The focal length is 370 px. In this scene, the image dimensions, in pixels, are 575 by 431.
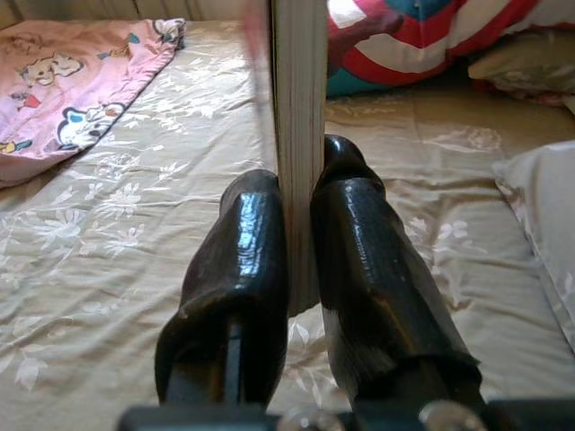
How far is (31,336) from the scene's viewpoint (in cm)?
44.5

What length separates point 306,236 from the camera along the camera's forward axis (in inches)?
3.20

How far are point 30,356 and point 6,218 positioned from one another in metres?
0.30

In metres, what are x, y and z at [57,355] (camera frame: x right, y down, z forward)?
(-0.269, 0.171, 0.425)

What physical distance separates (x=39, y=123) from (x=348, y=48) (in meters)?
0.70

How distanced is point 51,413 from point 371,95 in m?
0.78

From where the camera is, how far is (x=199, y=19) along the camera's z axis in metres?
1.31

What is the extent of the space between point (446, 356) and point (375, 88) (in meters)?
0.79

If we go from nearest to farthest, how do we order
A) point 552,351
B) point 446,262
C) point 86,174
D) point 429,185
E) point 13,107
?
point 552,351 → point 446,262 → point 429,185 → point 86,174 → point 13,107

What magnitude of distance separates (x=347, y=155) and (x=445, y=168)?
0.60 m

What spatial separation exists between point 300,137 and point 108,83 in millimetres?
1026

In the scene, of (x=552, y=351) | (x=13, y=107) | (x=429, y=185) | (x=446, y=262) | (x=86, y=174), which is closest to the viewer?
(x=552, y=351)

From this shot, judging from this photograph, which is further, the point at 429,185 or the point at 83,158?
the point at 83,158

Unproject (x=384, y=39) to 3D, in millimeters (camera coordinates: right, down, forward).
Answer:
(199, -341, 701)

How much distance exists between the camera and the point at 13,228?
58.9 cm

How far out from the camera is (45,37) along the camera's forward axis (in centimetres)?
115.1

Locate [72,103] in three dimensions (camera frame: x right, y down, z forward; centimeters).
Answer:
(-50.9, -26.1, 85.7)

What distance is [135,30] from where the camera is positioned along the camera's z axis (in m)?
1.11

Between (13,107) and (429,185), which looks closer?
(429,185)

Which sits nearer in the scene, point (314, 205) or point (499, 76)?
point (314, 205)

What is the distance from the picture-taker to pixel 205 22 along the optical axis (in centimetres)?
126.7

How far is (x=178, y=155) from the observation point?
712 millimetres

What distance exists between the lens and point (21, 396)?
0.39 m
